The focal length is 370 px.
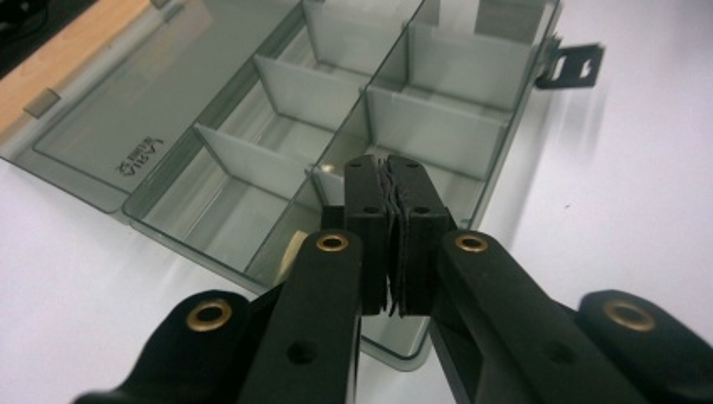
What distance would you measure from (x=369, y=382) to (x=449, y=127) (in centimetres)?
11.1

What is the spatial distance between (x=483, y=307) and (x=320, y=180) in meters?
0.101

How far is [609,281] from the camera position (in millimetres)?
151

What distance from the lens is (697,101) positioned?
191 millimetres

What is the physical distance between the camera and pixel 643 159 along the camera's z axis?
0.178 meters

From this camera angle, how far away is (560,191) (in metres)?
0.174

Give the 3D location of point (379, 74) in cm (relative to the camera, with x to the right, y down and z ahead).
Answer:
(1.1, -6.0, 17.1)

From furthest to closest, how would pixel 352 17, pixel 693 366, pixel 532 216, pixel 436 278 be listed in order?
1. pixel 352 17
2. pixel 532 216
3. pixel 436 278
4. pixel 693 366

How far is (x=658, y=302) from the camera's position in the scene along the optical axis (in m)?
0.145

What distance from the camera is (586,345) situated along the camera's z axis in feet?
0.161

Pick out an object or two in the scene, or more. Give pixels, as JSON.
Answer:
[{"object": "box", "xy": [278, 143]}]

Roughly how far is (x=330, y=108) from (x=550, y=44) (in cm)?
11.0

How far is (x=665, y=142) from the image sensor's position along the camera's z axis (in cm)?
18.1

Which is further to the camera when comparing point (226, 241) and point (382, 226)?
point (226, 241)

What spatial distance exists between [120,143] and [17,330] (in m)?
0.110

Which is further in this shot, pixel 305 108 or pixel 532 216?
pixel 305 108

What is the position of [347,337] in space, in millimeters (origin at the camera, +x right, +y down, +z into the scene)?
(-1, 19, 51)

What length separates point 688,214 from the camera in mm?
162
